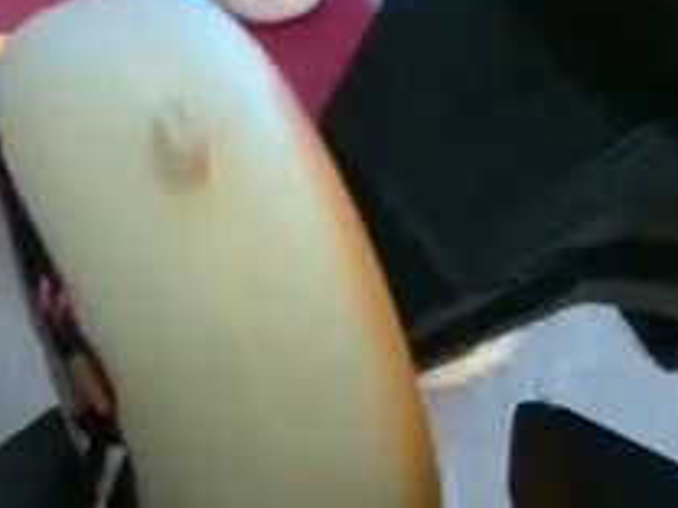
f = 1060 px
<question>How far away does point 627,135 sit from the point where this was shot in inches? No need to be exact.</question>
<answer>~5 in</answer>
<question>Do you think point 216,310 or point 549,177 is closer to the camera?</question>
<answer>point 216,310</answer>
<question>What is the depth value of point 255,359 in inches? No need to be exact.</question>
<answer>~4 in</answer>
<question>If I drew a straight line from point 549,177 to point 164,193, how long would it be in inches? No need to be exact.</question>
<answer>~2 in</answer>
<question>distance camera point 164,193
(Unit: inches) No need to be exact.</question>
<answer>~4 in</answer>
